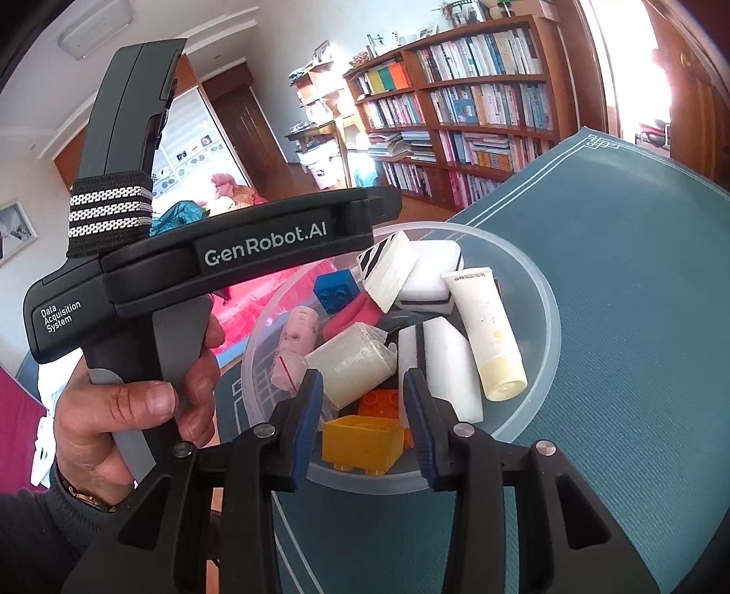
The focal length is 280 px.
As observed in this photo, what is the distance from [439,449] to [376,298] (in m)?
0.12

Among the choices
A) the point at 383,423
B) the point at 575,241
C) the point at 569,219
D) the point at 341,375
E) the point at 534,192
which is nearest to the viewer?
the point at 383,423

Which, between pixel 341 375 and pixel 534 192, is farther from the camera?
pixel 534 192

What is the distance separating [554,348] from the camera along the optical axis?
122mm

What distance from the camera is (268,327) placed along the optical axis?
23.1cm

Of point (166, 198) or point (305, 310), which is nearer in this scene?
point (305, 310)

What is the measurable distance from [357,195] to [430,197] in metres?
1.93

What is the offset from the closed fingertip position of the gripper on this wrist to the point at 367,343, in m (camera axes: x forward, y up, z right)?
(0.015, 0.017, 0.003)

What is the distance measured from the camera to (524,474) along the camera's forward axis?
0.06 m

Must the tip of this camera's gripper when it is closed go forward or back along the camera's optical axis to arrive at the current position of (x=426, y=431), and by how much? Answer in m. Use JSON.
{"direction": "back", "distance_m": 0.051}

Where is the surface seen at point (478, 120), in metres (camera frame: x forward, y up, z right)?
(1.063, 0.903, 0.579)

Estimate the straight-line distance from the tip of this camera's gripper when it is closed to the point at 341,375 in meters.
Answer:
0.02

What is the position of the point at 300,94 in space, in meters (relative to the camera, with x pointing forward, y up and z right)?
(2.276, 2.201, -0.617)

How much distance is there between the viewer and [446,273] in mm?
192

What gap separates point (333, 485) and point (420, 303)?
5.30 inches

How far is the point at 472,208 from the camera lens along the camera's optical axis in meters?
0.30

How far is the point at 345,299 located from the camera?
9.15 inches

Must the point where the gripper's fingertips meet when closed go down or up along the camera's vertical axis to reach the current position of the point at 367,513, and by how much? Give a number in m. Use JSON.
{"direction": "down", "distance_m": 0.081}

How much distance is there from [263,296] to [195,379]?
1.21 meters

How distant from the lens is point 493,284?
16.6cm

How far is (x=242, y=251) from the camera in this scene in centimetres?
6.9

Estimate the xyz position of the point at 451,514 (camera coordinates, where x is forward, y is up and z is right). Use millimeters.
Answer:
(111, -109, 48)

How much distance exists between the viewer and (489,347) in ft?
0.42

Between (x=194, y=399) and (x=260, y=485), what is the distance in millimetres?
66

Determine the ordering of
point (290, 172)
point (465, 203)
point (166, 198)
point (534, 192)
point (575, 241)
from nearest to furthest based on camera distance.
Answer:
point (575, 241) → point (534, 192) → point (465, 203) → point (166, 198) → point (290, 172)

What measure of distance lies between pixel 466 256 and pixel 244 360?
19.5 centimetres

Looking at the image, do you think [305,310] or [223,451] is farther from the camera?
[305,310]
